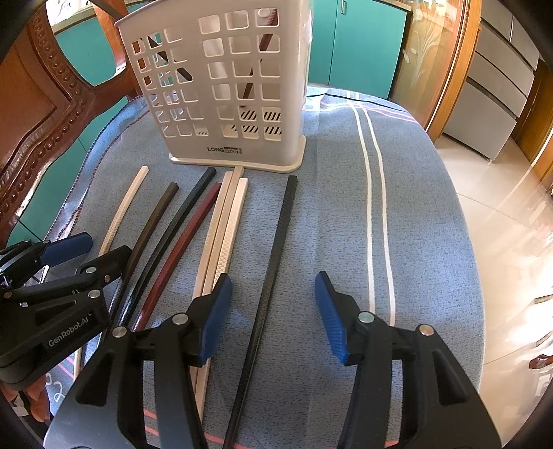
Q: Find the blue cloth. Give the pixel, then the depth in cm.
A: (424, 221), 14.3 cm
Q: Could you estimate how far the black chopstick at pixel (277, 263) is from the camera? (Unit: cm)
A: About 13.7 cm
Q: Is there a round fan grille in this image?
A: No
